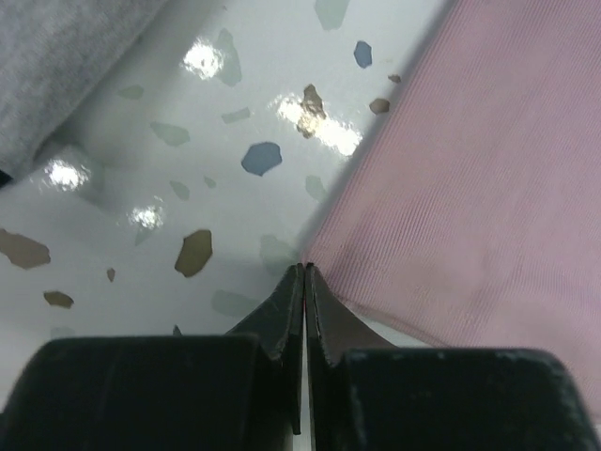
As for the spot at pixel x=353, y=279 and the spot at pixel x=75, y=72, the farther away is the spot at pixel x=353, y=279.
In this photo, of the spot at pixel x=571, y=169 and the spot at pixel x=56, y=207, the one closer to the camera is the spot at pixel x=56, y=207.
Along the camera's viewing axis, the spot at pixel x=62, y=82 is four inches out.
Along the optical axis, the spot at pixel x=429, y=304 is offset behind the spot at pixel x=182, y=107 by one inch.
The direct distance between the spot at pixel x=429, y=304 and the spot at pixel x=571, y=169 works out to four inches.
